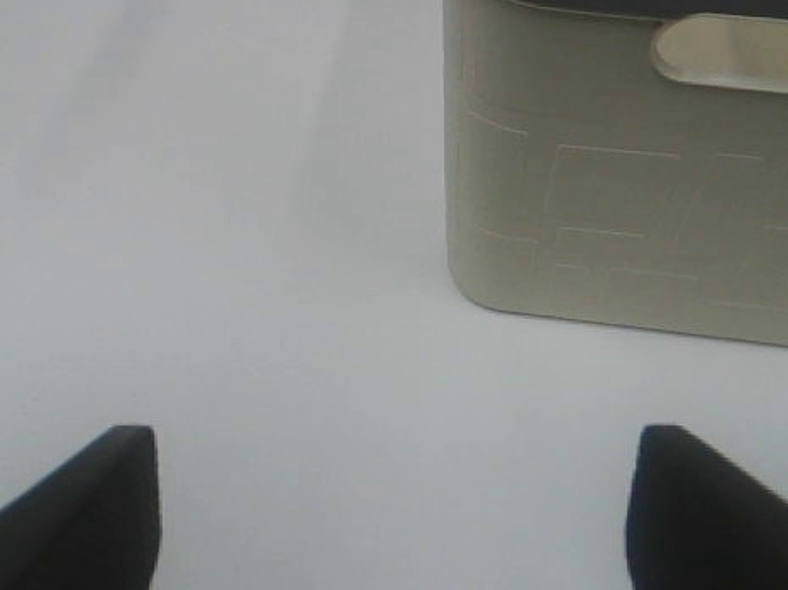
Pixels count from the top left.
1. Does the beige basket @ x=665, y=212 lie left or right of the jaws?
Easy: right.
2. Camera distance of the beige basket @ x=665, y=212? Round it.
I'd say 35 centimetres.
